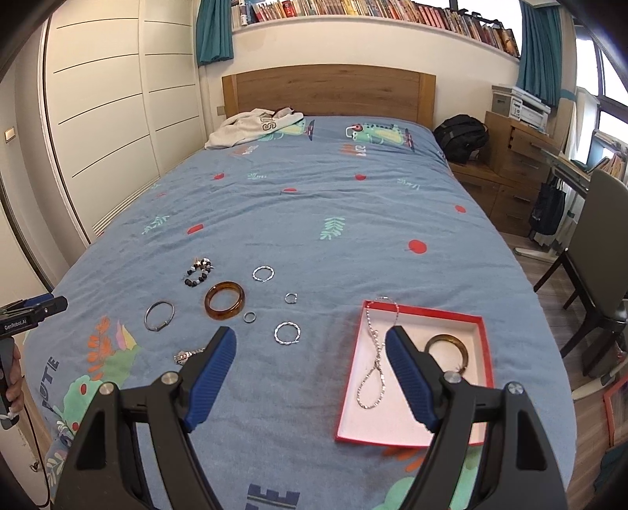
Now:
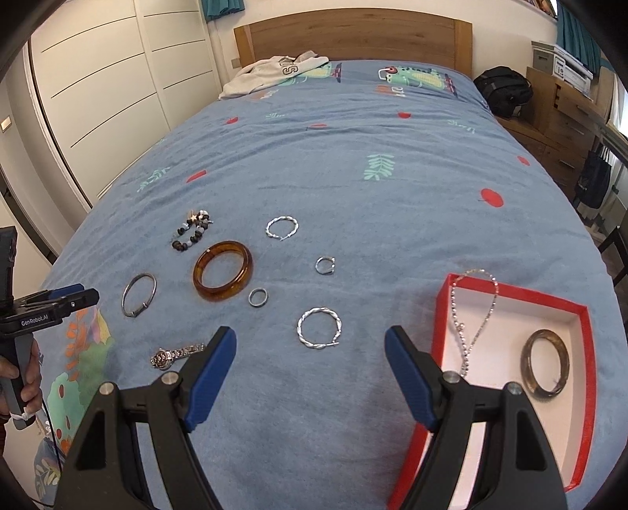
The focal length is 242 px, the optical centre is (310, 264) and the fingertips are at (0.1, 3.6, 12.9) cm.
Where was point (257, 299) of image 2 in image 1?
[249, 318]
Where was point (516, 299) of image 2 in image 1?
[415, 314]
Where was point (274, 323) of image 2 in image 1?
[261, 331]
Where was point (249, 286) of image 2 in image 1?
[243, 310]
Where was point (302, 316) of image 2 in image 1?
[277, 327]
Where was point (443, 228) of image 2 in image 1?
[371, 272]
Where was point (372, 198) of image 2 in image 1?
[324, 253]
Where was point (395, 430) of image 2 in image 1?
[333, 390]
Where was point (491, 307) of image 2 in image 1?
[395, 320]
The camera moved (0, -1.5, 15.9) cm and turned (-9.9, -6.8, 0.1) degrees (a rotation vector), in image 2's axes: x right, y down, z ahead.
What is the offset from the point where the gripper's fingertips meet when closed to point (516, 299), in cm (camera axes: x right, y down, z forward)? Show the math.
Same point in image 1: (415, 314)
Lens distortion: too large to triangulate
Depth by eye ≈ 17.4 cm
Right of the camera ≈ 20.6 cm
Down from the camera ≈ 3.5 cm
From the fingertips = (right, down, depth) - fingertips = (20.6, 3.5, 17.4) - (0.1, 3.6, 12.9) = (20.5, -0.1, 4.5) cm
If I closed now, would that point be between the fingertips? no
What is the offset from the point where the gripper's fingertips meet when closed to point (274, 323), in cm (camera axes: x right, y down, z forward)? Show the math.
Same point in image 1: (261, 331)
Lens distortion: too large to triangulate
Depth by eye ≈ 22.0 cm
Right of the camera = (x - centre x) * depth / focal length = (274 - 310) * 22.0 / 242 = -3.3 cm
Down from the camera = (y - centre y) * depth / focal length = (323 - 264) * 22.0 / 242 = 5.4 cm
From the fingertips = (right, down, depth) - fingertips = (-3.3, 5.4, 22.0) - (0.1, 3.6, 12.9) = (-3.4, 1.8, 9.1) cm
If I closed now, would that point be between the fingertips? no
